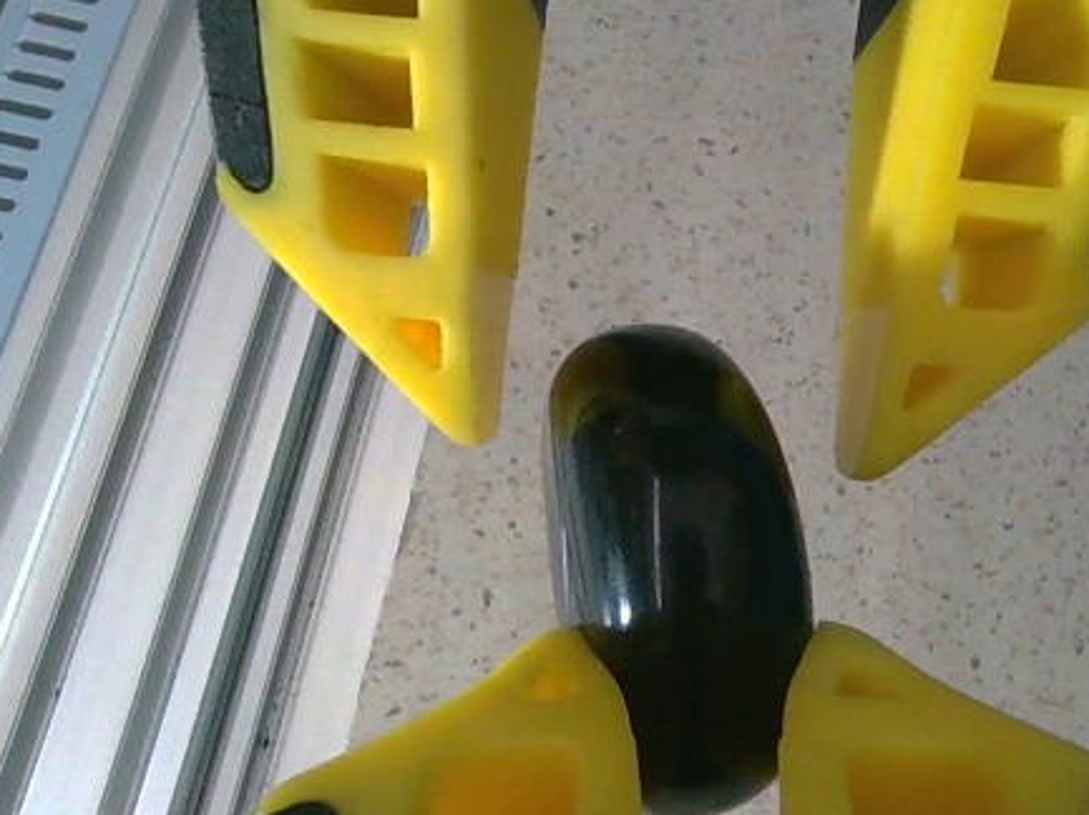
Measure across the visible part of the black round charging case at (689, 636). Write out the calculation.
Actual size ≈ 4.5 cm
Edges: (645, 326), (715, 814)
Size in pixels = sqrt((715 - 645)^2 + (814 - 326)^2) = 493 px
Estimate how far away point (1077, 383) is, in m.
0.347
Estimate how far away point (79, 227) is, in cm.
31.2
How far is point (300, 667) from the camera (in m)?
0.292
